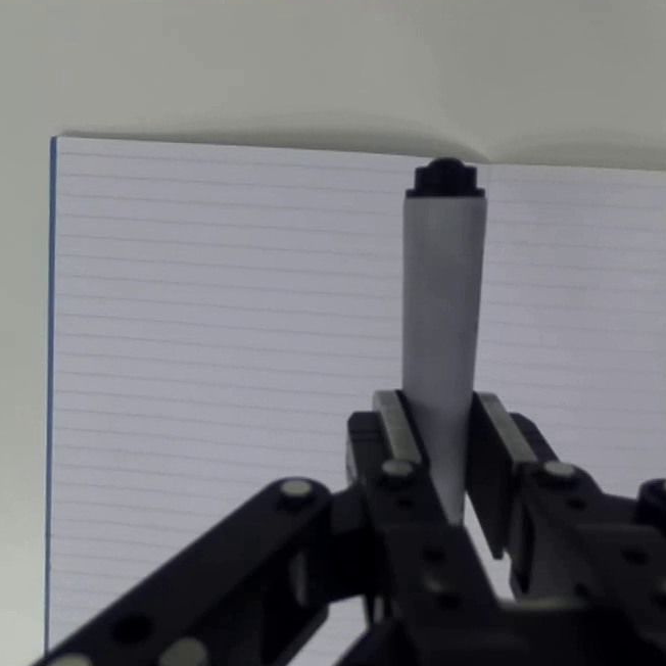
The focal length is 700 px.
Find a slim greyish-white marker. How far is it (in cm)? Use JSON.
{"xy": [443, 200], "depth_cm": 14.3}
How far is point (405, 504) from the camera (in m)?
0.118
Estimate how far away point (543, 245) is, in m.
0.280
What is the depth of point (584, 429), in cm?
29.1
